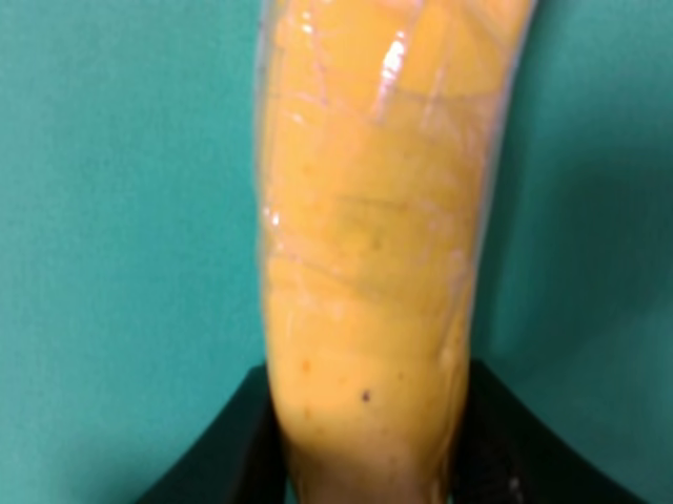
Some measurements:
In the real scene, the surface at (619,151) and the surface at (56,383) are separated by 0.127 m, point to point.
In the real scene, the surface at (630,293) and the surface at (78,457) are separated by 0.127 m, point to point.
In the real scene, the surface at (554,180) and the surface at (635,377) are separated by 0.050 m, point to point.
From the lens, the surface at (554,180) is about 0.124 m away.
